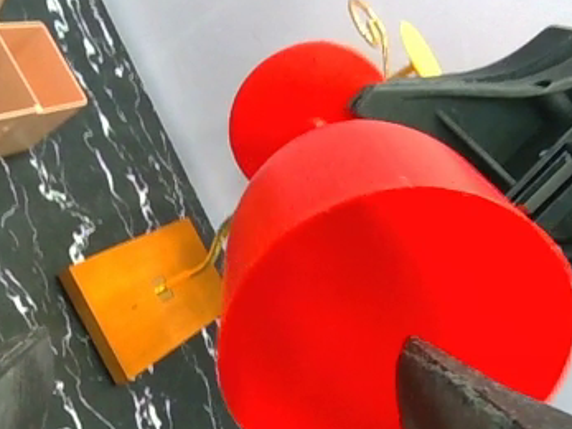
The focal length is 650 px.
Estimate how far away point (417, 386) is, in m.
0.119
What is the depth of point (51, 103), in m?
0.609
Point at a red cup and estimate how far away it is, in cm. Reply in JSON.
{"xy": [312, 278], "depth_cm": 15.6}
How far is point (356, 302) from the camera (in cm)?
16.1
